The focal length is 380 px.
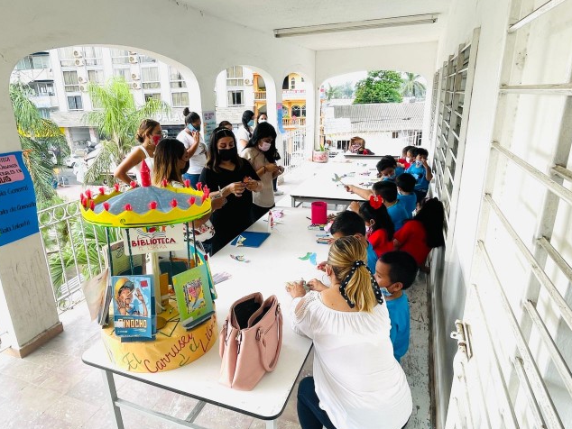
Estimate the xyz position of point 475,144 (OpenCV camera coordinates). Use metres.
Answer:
(0.97, -0.36, 2.05)

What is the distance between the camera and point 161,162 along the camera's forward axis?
2.10 metres

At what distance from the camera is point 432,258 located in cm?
365

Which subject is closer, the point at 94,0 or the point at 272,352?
the point at 272,352

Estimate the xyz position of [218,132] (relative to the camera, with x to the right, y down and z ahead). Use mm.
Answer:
(-521, -628, 2916)

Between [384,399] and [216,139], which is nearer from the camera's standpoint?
[384,399]

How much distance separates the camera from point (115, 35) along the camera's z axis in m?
3.30

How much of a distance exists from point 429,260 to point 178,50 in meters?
3.45

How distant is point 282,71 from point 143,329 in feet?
22.9

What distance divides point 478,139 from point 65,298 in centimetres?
340

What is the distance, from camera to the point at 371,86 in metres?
32.1

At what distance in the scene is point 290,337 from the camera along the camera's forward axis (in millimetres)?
1648

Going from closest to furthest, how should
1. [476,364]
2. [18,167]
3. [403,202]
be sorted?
1. [476,364]
2. [18,167]
3. [403,202]

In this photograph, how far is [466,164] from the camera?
2.29m

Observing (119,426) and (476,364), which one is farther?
(119,426)

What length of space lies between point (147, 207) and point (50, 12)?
2.33 metres

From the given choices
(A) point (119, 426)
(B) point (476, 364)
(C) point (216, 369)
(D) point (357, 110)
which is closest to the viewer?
(B) point (476, 364)

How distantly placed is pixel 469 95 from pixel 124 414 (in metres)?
2.83

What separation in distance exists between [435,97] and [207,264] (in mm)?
6589

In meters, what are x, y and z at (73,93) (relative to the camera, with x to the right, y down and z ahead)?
(-14.98, -8.55, 26.09)

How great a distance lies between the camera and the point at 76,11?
289 centimetres

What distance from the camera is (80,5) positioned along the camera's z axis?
9.60 feet

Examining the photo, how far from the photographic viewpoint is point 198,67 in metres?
4.58
